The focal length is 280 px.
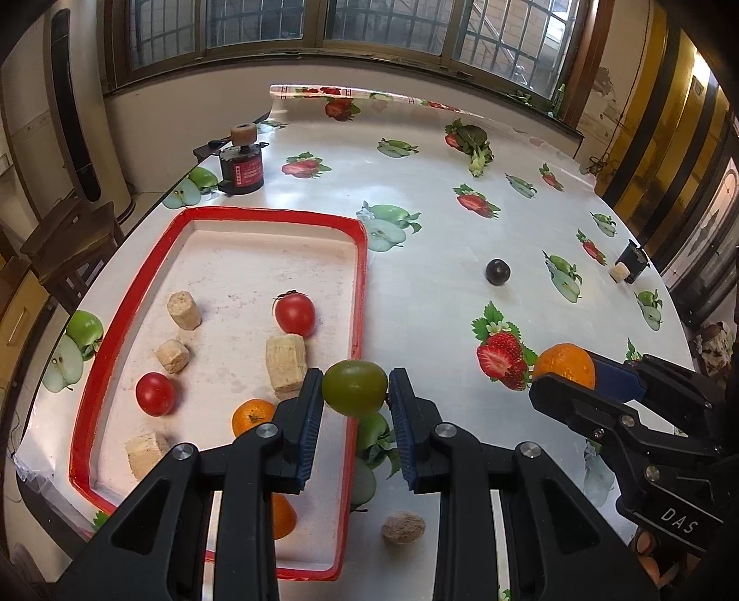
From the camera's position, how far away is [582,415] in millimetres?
79

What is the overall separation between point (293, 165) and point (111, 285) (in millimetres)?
311

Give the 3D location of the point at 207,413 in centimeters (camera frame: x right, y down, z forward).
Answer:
(-10.8, 8.1, 17.7)

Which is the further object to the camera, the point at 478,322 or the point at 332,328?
the point at 478,322

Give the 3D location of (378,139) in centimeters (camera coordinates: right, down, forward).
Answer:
(4.6, -32.6, 50.0)

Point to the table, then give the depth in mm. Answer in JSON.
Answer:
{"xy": [439, 240], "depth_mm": 323}

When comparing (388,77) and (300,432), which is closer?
(300,432)

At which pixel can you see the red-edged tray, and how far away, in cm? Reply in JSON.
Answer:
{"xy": [360, 276], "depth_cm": 24.1}

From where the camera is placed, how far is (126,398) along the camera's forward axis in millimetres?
167

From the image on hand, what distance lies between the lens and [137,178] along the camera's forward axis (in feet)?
4.806

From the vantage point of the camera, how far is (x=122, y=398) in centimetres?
16.6

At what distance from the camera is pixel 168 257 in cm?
24.8

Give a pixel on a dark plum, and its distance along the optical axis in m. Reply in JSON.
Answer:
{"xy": [497, 271], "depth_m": 0.278}

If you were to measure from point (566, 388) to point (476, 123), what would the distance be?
0.630m

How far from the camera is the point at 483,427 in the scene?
196 millimetres

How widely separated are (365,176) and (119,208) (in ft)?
6.290

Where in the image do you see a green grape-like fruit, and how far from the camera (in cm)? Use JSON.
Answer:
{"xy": [354, 387], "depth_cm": 11.0}

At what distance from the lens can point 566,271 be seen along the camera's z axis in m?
0.332

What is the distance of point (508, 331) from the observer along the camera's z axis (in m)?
0.256

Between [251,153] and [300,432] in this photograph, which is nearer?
[300,432]

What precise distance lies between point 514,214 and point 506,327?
24.2 cm

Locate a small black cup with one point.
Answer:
(631,263)
